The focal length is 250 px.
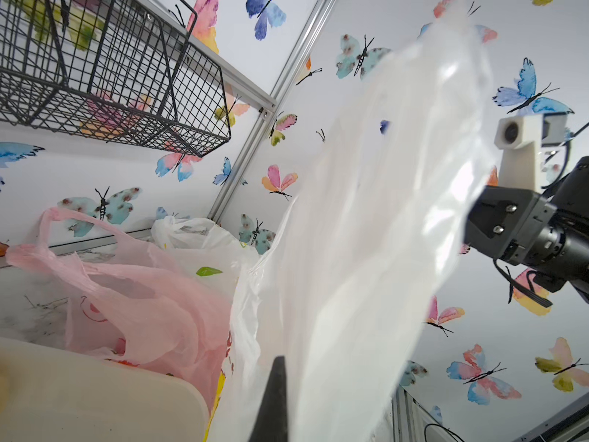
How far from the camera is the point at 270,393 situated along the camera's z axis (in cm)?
7.2

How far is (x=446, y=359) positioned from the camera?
0.68m

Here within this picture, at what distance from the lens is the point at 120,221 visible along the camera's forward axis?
52.9 cm

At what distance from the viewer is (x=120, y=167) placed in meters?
0.46

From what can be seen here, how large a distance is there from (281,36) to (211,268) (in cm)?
53.1

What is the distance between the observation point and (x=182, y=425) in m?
0.30

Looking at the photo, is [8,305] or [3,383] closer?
[3,383]

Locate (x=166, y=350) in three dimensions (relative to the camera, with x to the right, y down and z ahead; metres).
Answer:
(-0.148, 0.139, 0.276)

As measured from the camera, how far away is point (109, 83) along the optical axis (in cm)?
34.4

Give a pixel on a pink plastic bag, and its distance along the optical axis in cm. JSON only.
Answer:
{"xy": [141, 302], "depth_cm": 26.9}

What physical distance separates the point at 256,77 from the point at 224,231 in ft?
1.18

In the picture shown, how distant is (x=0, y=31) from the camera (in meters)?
0.24

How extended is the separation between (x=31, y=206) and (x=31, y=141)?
0.336 feet

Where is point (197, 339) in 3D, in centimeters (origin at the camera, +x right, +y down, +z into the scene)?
(-12.7, 14.5, 31.6)

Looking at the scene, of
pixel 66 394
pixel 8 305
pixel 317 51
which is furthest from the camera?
pixel 317 51

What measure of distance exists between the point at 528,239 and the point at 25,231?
0.65m

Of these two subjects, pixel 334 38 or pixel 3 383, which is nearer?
pixel 3 383

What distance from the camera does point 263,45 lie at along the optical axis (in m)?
0.56
